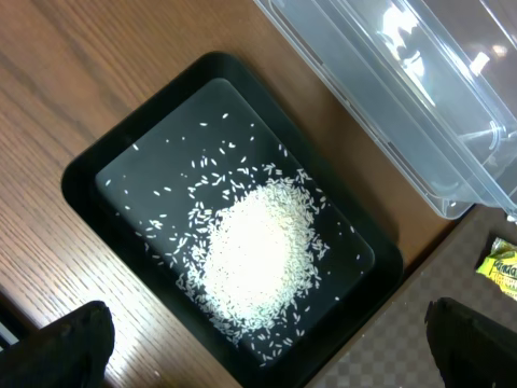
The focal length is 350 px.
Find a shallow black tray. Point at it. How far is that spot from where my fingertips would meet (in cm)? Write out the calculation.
Where the fingertips would meet: at (263, 318), depth ≈ 9.5 cm
Shallow black tray: at (93, 171), depth ≈ 31.8 cm
Ahead = object depth − fingertip depth = 31.8 − 9.5 = 22.3 cm
Right of the fingertips ≈ -15.8 cm
Down from the fingertips ≈ -5.5 cm
Total distance = √(ahead² + right² + down²) = √(22.3² + (-15.8)² + (-5.5)²) = 27.9 cm
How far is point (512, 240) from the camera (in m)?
0.38
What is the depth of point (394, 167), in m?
0.37
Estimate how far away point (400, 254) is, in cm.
34.5
